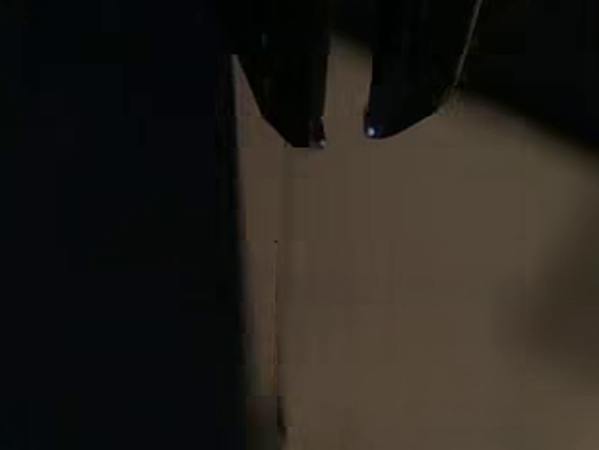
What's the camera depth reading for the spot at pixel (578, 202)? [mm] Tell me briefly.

Somewhere near 920 mm.

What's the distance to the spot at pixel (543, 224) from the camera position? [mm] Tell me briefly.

About 926 mm from the camera.

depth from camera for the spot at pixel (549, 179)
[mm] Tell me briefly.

903 mm from the camera.

